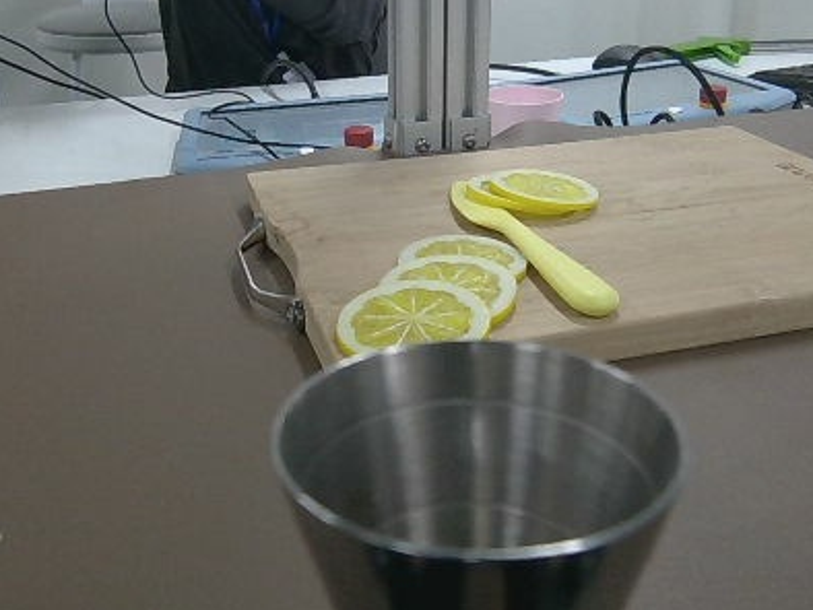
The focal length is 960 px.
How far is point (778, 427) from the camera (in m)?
0.34
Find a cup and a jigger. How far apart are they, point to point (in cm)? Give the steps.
Cup: at (512, 102), depth ≈ 91.1 cm
Jigger: at (481, 487), depth ≈ 13.1 cm
Offset across the image ≈ 18.7 cm
Depth offset = 91.1 - 13.1 = 78.0 cm
Straight-line distance = sqrt(offset across the image^2 + depth offset^2) = sqrt(18.7^2 + 78.0^2) = 80.2 cm
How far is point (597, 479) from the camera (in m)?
0.12
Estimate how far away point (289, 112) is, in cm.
104.3
